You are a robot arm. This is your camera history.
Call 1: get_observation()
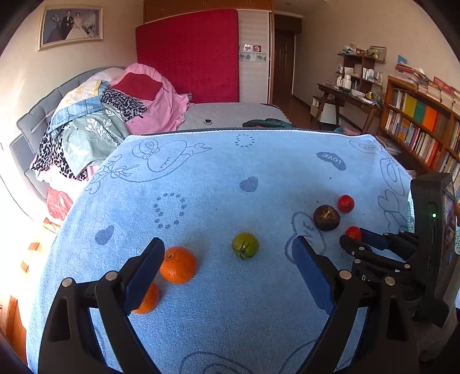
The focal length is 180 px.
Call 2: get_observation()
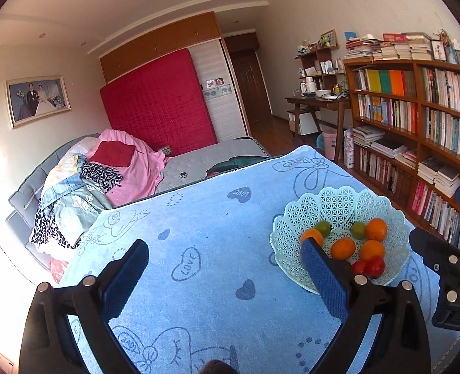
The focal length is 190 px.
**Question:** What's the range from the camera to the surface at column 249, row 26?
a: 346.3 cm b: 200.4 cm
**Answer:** a

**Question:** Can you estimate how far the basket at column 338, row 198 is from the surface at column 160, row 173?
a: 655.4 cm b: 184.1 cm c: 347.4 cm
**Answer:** b

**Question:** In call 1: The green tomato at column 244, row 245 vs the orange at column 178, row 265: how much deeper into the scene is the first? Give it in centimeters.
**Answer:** 2.6 cm

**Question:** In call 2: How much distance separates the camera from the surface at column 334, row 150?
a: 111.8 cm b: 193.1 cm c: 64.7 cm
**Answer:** b

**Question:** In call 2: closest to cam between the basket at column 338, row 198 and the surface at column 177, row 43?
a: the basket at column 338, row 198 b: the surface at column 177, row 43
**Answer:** a

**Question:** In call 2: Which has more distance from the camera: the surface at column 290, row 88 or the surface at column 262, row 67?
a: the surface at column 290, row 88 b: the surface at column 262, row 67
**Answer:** b

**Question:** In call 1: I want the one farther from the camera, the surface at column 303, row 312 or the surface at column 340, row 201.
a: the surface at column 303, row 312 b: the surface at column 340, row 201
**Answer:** b

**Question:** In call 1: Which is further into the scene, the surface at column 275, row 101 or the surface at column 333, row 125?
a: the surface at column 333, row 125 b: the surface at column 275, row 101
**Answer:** b

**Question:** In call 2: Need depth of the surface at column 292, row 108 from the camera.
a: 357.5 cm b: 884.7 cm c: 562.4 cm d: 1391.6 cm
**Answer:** a

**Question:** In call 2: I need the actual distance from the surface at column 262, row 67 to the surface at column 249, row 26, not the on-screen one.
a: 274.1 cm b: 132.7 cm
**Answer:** b

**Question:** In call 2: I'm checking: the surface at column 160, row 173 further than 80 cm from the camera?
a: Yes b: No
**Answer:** a

